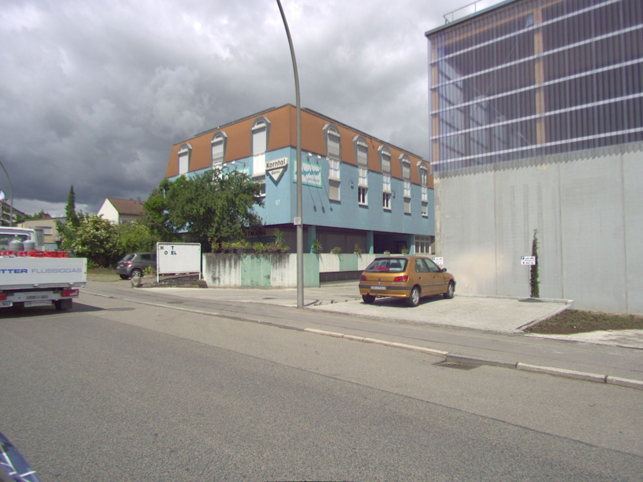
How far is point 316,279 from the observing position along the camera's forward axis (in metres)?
27.3

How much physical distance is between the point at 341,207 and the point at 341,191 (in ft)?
3.80

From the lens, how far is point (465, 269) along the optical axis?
18142mm

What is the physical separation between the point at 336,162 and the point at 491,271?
15282 millimetres

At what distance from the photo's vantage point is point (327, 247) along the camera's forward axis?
3313 centimetres

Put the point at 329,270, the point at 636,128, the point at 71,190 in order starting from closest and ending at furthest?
1. the point at 636,128
2. the point at 329,270
3. the point at 71,190

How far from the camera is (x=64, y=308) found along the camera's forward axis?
9707 millimetres

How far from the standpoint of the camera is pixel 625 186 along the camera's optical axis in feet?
48.0

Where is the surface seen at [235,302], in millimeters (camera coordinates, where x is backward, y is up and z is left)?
(-13221, -1977, 2837)

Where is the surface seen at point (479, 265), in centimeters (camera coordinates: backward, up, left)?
(-1776, -106, -694)

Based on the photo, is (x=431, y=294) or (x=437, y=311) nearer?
(x=437, y=311)

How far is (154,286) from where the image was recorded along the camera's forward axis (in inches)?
724

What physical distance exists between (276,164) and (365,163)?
9.36 metres

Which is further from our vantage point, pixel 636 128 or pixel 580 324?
pixel 636 128

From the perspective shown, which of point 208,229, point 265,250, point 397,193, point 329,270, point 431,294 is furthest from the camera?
point 397,193

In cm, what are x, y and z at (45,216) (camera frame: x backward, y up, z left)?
(-7644, 457, 5349)

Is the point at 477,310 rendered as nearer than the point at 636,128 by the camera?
Yes

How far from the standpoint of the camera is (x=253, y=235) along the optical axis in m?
29.8

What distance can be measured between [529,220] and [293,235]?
1712cm

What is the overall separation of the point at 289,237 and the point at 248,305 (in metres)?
17.7

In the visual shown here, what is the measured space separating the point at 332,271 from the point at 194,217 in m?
10.4

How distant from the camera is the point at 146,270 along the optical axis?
21143 millimetres

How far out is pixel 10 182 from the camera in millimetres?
31183
